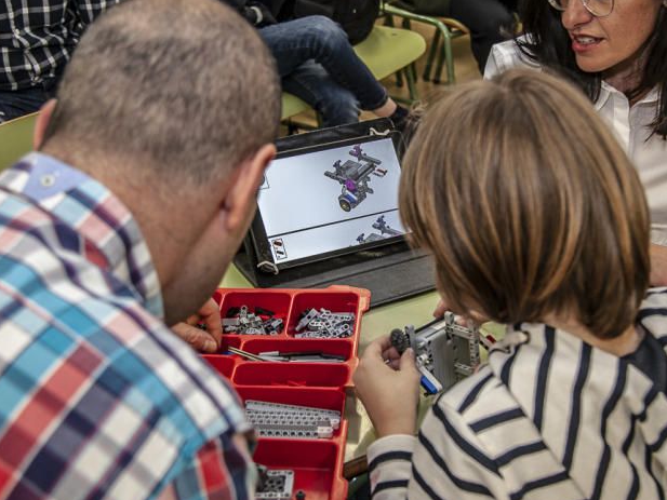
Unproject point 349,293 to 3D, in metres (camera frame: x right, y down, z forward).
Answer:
(0.03, 0.08, 1.49)

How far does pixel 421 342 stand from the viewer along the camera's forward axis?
1.30 m

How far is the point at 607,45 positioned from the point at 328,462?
1.01 m

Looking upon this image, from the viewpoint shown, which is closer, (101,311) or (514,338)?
(101,311)

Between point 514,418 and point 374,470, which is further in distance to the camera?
point 374,470

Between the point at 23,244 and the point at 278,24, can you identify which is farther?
the point at 278,24

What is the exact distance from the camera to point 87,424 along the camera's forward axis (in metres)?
0.66

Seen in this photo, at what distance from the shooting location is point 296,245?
5.39ft

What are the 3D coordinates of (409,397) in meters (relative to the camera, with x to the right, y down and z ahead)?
(0.11, 0.21, 1.15)

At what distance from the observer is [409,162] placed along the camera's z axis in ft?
3.19

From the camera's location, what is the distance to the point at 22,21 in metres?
2.75

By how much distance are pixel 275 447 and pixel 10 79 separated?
6.72ft

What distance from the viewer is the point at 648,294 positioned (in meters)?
1.11

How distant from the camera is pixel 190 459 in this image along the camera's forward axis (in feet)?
2.17

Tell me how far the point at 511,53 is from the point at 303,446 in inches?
42.3

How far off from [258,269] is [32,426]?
0.97m

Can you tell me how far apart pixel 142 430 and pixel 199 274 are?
0.79 feet

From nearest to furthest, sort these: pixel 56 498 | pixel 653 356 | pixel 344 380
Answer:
pixel 56 498
pixel 653 356
pixel 344 380

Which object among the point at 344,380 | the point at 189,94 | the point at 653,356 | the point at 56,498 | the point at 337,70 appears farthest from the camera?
the point at 337,70

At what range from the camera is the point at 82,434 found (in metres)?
0.66

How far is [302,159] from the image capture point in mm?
1722

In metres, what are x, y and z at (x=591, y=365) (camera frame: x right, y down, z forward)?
(0.28, 0.12, 0.88)

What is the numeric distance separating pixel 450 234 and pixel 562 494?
31 cm
